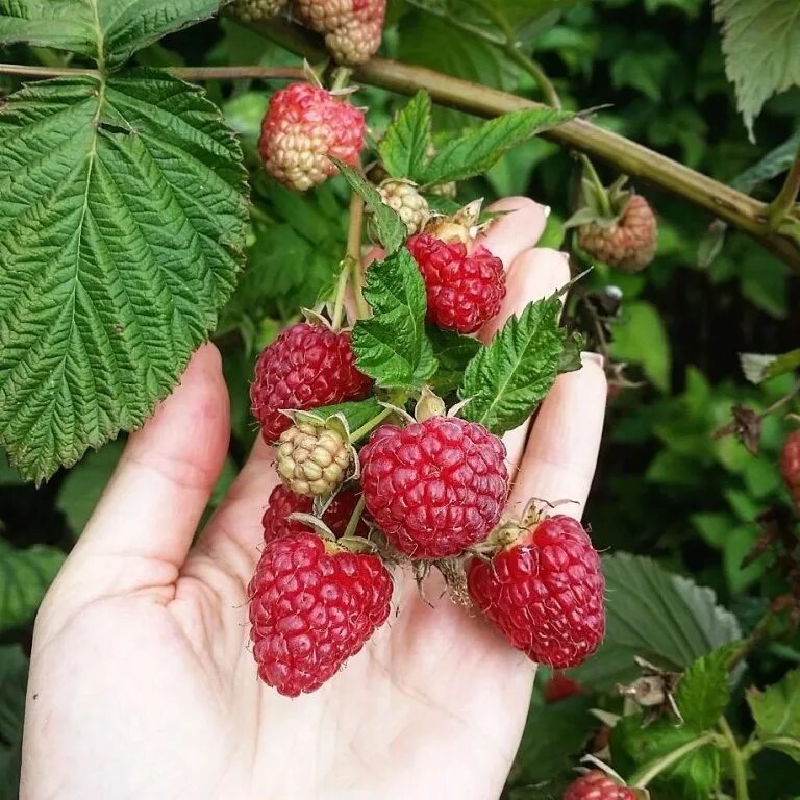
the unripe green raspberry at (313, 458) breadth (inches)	0.5
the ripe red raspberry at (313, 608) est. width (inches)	0.8
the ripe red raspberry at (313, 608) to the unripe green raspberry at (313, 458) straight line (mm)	25
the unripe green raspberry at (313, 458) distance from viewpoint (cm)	22.0
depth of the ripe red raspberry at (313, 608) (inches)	8.9
